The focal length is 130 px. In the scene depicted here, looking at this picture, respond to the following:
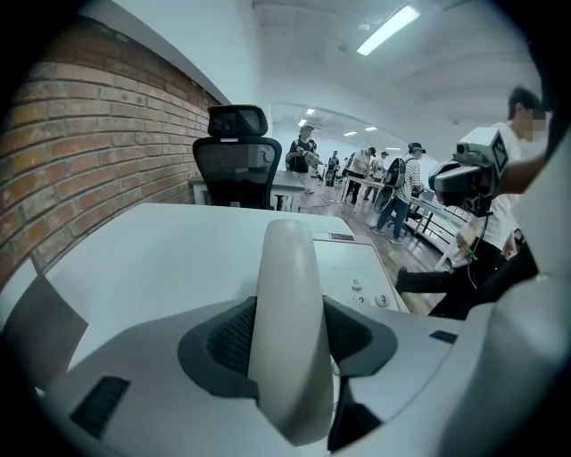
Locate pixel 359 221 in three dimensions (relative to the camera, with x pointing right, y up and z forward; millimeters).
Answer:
(1445, 158, 2478)

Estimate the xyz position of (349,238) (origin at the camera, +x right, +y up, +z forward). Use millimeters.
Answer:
(93, -13, 191)

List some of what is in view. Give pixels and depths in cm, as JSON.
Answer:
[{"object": "handset", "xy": [288, 267], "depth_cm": 11.1}]

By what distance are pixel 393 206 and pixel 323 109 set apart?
2432mm

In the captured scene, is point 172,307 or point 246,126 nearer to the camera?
point 172,307

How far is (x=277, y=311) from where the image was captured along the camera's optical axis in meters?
0.090

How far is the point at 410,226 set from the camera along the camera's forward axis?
2188 mm

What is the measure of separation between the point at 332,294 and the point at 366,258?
0.078m

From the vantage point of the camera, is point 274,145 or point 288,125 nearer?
point 274,145

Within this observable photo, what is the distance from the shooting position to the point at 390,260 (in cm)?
146.5

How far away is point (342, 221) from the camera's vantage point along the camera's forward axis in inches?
17.00

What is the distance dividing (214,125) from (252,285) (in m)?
0.820

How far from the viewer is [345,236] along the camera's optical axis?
194 mm

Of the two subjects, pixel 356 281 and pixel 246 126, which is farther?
pixel 246 126

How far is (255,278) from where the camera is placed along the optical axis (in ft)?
0.691

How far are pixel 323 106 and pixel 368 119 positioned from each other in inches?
41.53

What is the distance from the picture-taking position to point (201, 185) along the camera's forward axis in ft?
2.760

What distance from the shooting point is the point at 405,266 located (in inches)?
53.63
